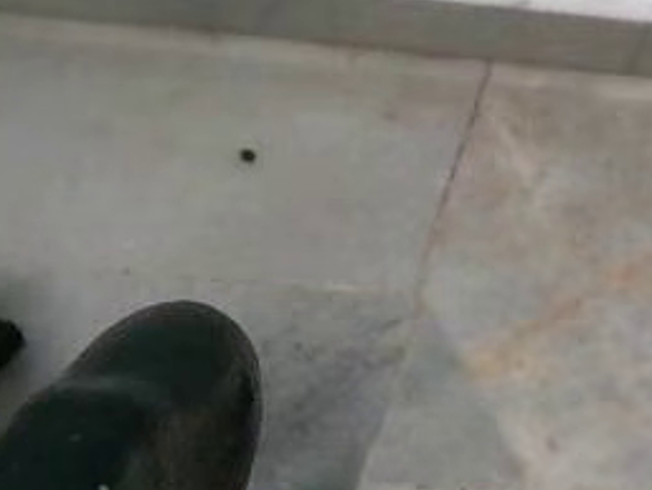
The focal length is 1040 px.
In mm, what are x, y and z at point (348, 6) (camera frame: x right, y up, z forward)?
(16, 154, 681)

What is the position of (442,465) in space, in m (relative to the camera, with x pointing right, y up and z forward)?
(0.075, -0.142, 0.660)

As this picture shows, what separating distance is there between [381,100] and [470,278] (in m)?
0.139

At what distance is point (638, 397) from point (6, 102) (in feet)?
1.552

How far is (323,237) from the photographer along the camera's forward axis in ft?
2.316

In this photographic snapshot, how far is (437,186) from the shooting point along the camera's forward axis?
704 millimetres

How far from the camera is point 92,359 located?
0.092m

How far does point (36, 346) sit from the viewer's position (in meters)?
0.716

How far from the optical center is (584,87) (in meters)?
0.707

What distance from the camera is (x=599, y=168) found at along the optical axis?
27.26 inches

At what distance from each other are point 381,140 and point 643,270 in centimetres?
19.8

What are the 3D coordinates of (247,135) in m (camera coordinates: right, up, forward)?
(-0.051, 0.074, 0.729)

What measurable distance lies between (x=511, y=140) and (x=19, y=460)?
653 mm

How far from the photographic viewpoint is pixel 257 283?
705mm

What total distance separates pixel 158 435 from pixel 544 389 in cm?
61.0

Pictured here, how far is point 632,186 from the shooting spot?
2.254 ft

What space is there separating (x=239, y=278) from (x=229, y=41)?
16.8 centimetres

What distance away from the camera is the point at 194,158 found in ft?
2.398
